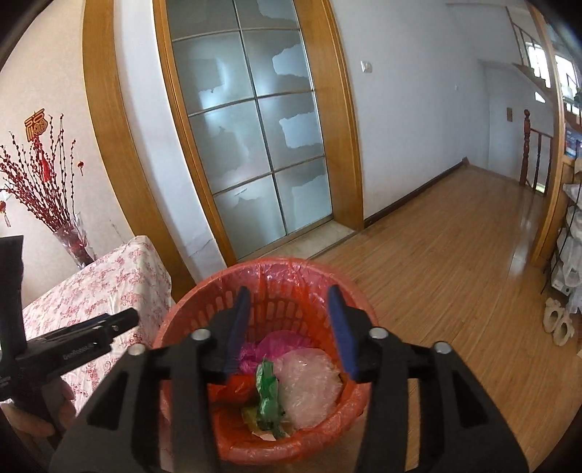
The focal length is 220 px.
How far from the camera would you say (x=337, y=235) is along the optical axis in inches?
66.22

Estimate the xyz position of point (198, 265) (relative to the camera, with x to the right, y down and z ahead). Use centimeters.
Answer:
(-48.5, 14.7, 110.9)

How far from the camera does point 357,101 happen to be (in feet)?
3.99

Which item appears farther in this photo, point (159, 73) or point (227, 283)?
point (159, 73)

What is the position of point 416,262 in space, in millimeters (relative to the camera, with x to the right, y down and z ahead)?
(815, 157, 1267)

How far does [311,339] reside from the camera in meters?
0.40

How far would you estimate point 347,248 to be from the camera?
1.54 m

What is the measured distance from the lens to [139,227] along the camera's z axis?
856mm

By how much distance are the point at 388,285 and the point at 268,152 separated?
111.1 centimetres

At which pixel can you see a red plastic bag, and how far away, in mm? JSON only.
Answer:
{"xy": [204, 302], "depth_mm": 321}

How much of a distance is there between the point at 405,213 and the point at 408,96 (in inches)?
41.41

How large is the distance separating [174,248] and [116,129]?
630mm

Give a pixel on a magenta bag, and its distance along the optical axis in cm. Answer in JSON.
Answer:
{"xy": [269, 346], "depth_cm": 37.0}

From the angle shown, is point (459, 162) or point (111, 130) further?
point (459, 162)

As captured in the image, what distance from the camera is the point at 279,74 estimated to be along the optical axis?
1178 millimetres

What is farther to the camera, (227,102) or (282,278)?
(227,102)

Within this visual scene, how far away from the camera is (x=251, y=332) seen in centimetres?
38.7

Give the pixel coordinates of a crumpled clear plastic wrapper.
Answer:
[309, 386]

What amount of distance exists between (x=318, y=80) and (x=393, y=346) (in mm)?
1621

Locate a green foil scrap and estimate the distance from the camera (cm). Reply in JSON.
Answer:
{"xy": [267, 393], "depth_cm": 25.7}

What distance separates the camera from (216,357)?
0.07m
